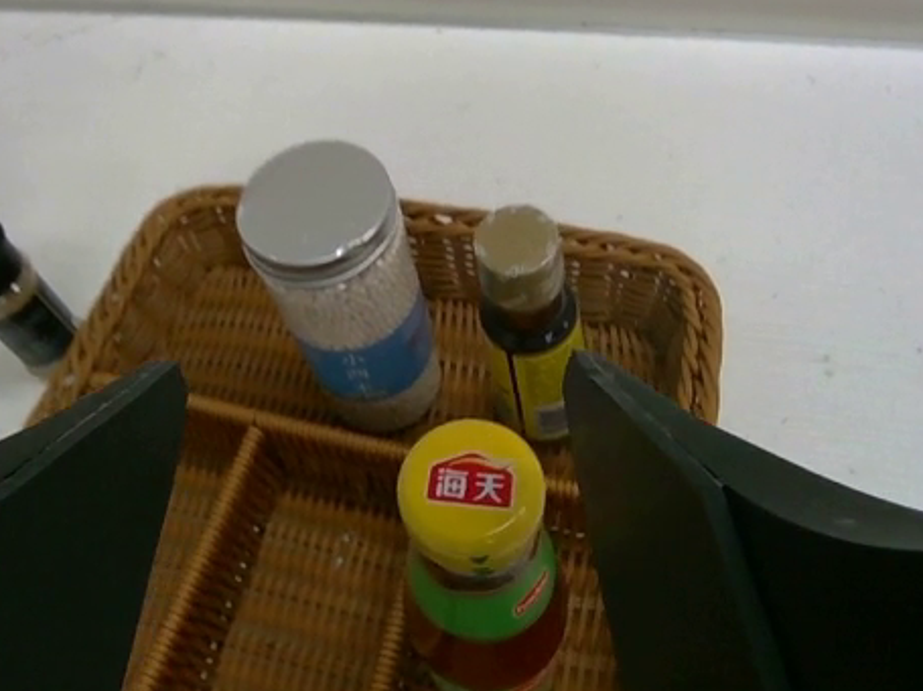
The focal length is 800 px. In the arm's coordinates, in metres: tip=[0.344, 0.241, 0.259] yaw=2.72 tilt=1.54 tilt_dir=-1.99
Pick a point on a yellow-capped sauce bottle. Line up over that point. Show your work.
Yellow-capped sauce bottle: pixel (483, 576)
Going straight down, the gripper lands at: (405, 468)
Gap right in the picture ≈ 0.014 m
Gap up in the picture ≈ -0.020 m
Picture right, in the arm's axes = (cos(yaw), sin(yaw)) = (cos(2.72), sin(2.72)) = (-0.912, 0.409)
Picture up, in the arm's axes = (-sin(yaw), cos(yaw)) = (-0.409, -0.912)
Move = gap right × picture right + gap up × picture up = 0.014 × (-0.912, 0.409) + (-0.020) × (-0.409, -0.912) = (-0.005, 0.024) m
New position = tip + move = (0.344, 0.241) + (-0.005, 0.024) = (0.339, 0.265) m
Length of the move = √((-0.005)² + 0.024²) = 0.025 m
Already lined up (within 0.02 m)? 0.025 ≥ 0.02, so no
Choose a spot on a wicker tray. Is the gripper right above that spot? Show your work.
Wicker tray: pixel (270, 627)
Going straight down, the gripper lands at: (405, 468)
Gap right in the picture ≈ -0.088 m
Gap up in the picture ≈ 0.015 m (measured in the arm's xy plane; from this camera angle, the point appears below the landing spot)
Picture right, in the arm's axes = (cos(yaw), sin(yaw)) = (cos(2.72), sin(2.72)) = (-0.912, 0.409)
Picture up, in the arm's axes = (-sin(yaw), cos(yaw)) = (-0.409, -0.912)
Move = gap right × picture right + gap up × picture up = -0.088 × (-0.912, 0.409) + 0.015 × (-0.409, -0.912) = (0.074, -0.050) m
New position = tip + move = (0.344, 0.241) + (0.074, -0.050) = (0.418, 0.191) m
Length of the move = √(0.074² + (-0.050)²) = 0.089 m
Lined up (within 0.02 m)? 0.089 ≥ 0.02, so no
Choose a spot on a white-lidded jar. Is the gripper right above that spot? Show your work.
White-lidded jar: pixel (321, 223)
Going straight down, the gripper lands at: (405, 468)
Gap right in the picture ≈ -0.034 m
Gap up in the picture ≈ 0.110 m
Picture right, in the arm's axes = (cos(yaw), sin(yaw)) = (cos(2.72), sin(2.72)) = (-0.912, 0.409)
Picture up, in the arm's axes = (-sin(yaw), cos(yaw)) = (-0.409, -0.912)
Move = gap right × picture right + gap up × picture up = -0.034 × (-0.912, 0.409) + 0.110 × (-0.409, -0.912) = (-0.014, -0.114) m
New position = tip + move = (0.344, 0.241) + (-0.014, -0.114) = (0.330, 0.127) m
Length of the move = √((-0.014)² + (-0.114)²) = 0.115 m
Lined up (within 0.02 m)? 0.115 ≥ 0.02, so no
